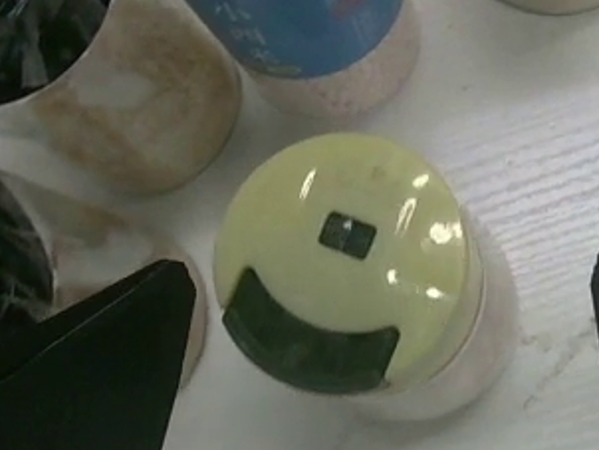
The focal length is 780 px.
So how far is pixel column 413, row 161 from pixel column 121, row 423, in centimeters? 6.4cm
So how far is pixel column 197, row 431 from pixel column 90, row 64, in centimeters? 11.9cm
So how far is pixel column 82, row 415 from pixel column 68, row 272, in centimeters? 7.9cm
Work out which of pixel column 121, row 423 and pixel column 256, row 449 is closer to the camera. pixel column 121, row 423
I'm trying to tell which is farther from the camera, pixel column 82, row 415 or pixel column 68, row 272. pixel column 68, row 272
Please report the distance between the lens and pixel column 90, row 64. I need it in centimeters. 19.1cm
camera to pixel column 413, row 161 distance pls
I need it in centimeters. 14.0cm
What's the depth of pixel column 197, row 431 in this frame, in centimeters? 25.0cm
